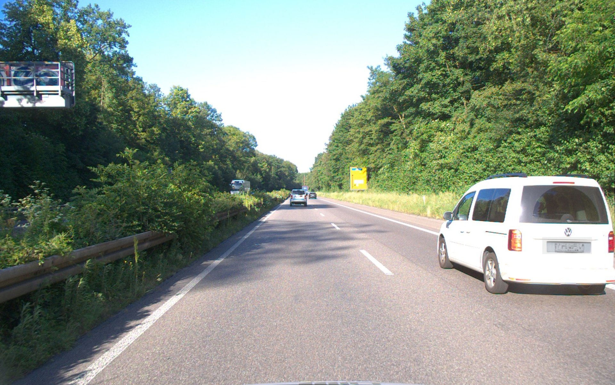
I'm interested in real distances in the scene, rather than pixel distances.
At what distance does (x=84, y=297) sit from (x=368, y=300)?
3793mm

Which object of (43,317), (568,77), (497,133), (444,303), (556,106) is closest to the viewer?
(43,317)

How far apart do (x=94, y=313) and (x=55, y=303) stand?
497 mm

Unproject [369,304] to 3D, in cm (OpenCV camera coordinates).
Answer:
(80, 153, 722)

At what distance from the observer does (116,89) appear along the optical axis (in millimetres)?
69480

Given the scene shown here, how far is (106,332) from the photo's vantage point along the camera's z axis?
5.69 metres

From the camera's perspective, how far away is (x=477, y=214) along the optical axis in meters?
9.23

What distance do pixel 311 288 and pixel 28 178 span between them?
3381cm

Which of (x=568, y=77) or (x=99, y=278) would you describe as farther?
(x=568, y=77)

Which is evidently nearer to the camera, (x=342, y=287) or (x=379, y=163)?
(x=342, y=287)

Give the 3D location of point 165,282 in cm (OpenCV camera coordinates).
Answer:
(-251, 151, 881)

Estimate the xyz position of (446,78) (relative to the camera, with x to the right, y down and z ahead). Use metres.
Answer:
(12.37, -9.79, 47.77)

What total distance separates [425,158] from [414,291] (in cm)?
4123

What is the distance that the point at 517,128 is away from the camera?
2862cm

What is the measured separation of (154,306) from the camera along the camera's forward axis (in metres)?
6.92

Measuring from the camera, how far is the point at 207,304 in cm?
699

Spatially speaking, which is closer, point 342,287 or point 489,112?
point 342,287

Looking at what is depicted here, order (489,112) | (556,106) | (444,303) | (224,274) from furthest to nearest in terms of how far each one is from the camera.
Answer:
1. (489,112)
2. (556,106)
3. (224,274)
4. (444,303)

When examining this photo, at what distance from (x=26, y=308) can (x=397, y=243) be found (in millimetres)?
11869

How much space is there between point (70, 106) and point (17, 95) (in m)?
2.16

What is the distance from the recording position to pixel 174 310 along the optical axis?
6.66 metres

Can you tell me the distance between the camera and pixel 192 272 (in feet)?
32.3

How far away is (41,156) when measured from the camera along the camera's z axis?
121 feet
